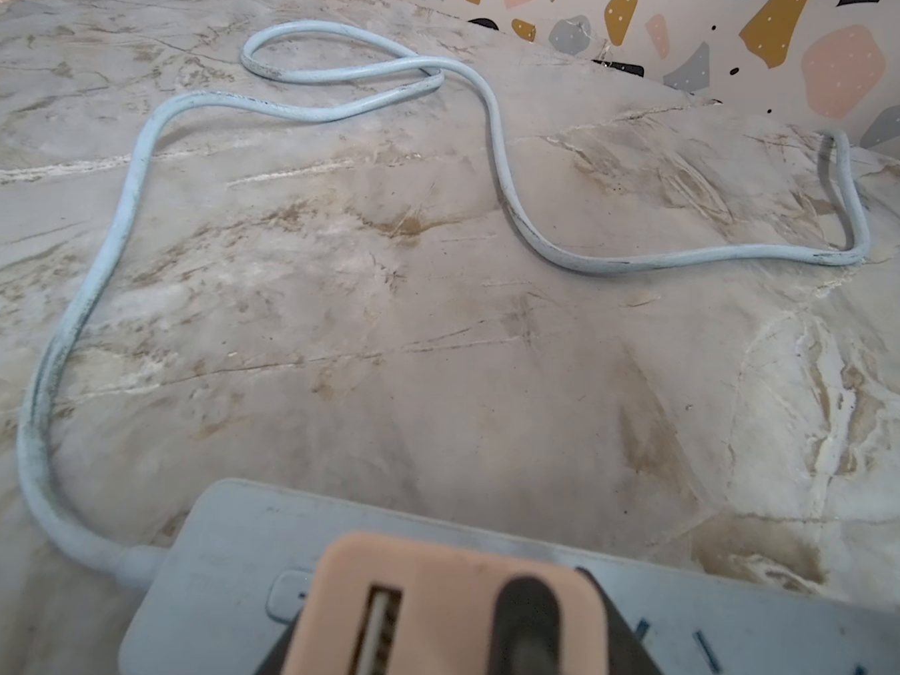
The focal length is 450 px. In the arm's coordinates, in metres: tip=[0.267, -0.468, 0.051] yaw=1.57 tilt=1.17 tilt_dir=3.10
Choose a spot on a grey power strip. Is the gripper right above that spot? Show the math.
Grey power strip: pixel (758, 653)
Spot straight below the gripper: (446, 629)
Offset right in the image ≈ 0.061 m
Offset up in the image ≈ -0.010 m
Image right, in the arm's axes = (cos(yaw), sin(yaw)) = (cos(1.57), sin(1.57)) = (0.001, 1.000)
Image up, in the arm's axes = (-sin(yaw), cos(yaw)) = (-1.000, 0.001)
Move = offset right × image right + offset up × image up = 0.061 × (0.001, 1.000) + (-0.010) × (-1.000, 0.001) = (0.010, 0.061) m
Goal = tip + move = (0.267, -0.468) + (0.010, 0.061) = (0.277, -0.407) m
Length of the move = √(0.010² + 0.061²) = 0.062 m
Lined up (within 0.02 m)? 0.062 ≥ 0.02, so no
